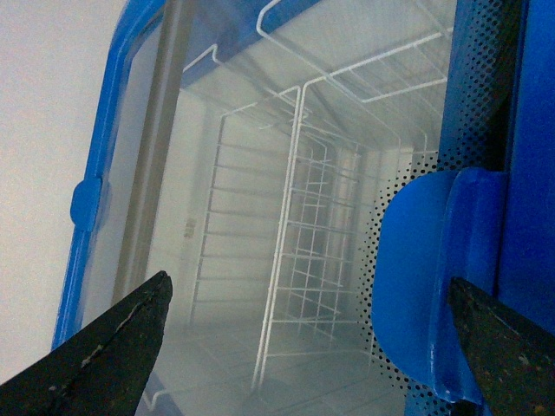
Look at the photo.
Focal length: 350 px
**Question:** Determine whether point [130, 359] is positioned at a distance of less than 0.2 metres from the camera.
**Answer:** Yes

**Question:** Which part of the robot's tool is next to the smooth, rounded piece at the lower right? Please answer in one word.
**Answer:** Finger

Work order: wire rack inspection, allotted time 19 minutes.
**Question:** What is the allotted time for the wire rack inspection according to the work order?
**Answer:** 19 minutes

**Question:** Find the depth of the spot seen at [425, 295]. Reply in plain English.
**Answer:** The distance from the camera to the spot seen at [425, 295] is 0.111 metres.

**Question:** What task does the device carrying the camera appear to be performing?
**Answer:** It appears to be reaching towards a blue item beside a pale wire rack.

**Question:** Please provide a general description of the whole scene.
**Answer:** The photo shows a tilted, close view of a pale structure with thin white wire racks. A blue strip runs along the left side, and blue solid and perforated pieces appear on the right. Two dark, textured shapes are visible at the lower edges of the image.

**Question:** Judging from the image, how far is point [130, 359] from the spot seen at [425, 295]? Reply in plain English.
**Answer:** The distance of point [130, 359] from the spot seen at [425, 295] is about 0.088 metres.

**Question:** Can you tell me which is farther away, point [163, 281] or point [207, 243]? Reply in plain English.
**Answer:** For point [163, 281] versus point [207, 243], the deeper object is point [207, 243].

